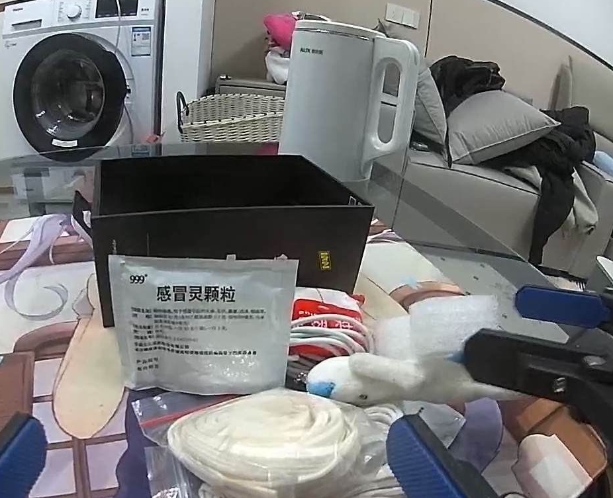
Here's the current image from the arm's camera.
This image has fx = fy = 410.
How far is the black open-top box near (x=221, y=217) beyond the surface at (x=514, y=381) as seen from the camera, in inches?
=> 4.0
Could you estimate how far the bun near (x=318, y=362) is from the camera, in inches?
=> Bun not found
